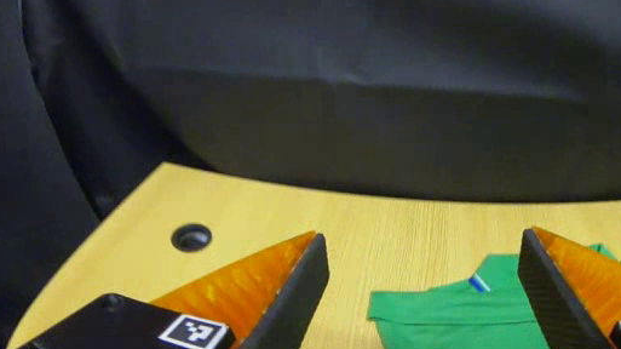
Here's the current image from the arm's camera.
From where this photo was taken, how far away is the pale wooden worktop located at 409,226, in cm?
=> 44.3 centimetres
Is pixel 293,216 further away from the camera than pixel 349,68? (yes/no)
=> Yes
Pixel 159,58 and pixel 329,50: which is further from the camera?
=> Pixel 159,58
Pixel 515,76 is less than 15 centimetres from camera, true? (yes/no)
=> No
